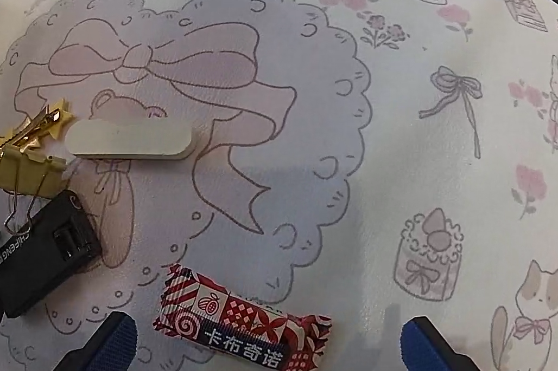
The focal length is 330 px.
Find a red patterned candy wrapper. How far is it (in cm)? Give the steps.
Location: (243, 323)
Edge pixels: (161, 296), (324, 353)
Size in pixels = √((324 - 161)² + (353 - 296)²) = 173 px
Real size ≈ 6.5 cm
Depth = focal length × real size / size in pixels = 330 × 6.5 / 173 = 12.4 cm
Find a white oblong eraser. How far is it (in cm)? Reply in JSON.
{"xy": [132, 140], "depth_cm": 13.1}
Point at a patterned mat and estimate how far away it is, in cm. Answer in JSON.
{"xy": [430, 206], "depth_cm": 12.3}
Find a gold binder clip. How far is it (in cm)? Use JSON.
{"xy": [29, 179], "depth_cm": 11.9}
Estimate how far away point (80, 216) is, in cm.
12.5
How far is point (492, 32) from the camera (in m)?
0.126
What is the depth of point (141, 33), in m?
0.138
